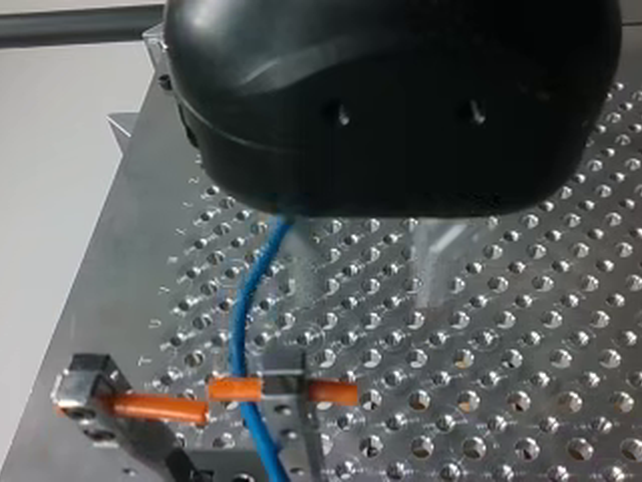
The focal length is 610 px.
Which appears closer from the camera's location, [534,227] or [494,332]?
[494,332]

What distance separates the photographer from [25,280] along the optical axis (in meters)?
1.258

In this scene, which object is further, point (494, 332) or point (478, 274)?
point (478, 274)

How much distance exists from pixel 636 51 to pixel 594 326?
0.223m

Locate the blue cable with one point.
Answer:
(243, 324)

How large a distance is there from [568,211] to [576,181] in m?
0.028

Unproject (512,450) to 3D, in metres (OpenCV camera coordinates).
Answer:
(0.074, 0.081, 0.235)

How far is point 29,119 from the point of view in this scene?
1611 mm

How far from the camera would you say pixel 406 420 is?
24.8cm

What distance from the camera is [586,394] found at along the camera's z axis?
247 millimetres

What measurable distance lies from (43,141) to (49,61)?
0.323 m

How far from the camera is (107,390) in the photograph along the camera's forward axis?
0.082 meters

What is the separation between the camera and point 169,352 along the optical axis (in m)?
0.281

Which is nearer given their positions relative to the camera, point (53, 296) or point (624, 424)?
point (624, 424)

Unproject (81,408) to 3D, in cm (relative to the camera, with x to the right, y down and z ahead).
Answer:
(-3.1, 2.2, 8.0)

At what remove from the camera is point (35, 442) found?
258 mm

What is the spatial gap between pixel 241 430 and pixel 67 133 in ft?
4.872

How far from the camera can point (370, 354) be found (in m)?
0.270
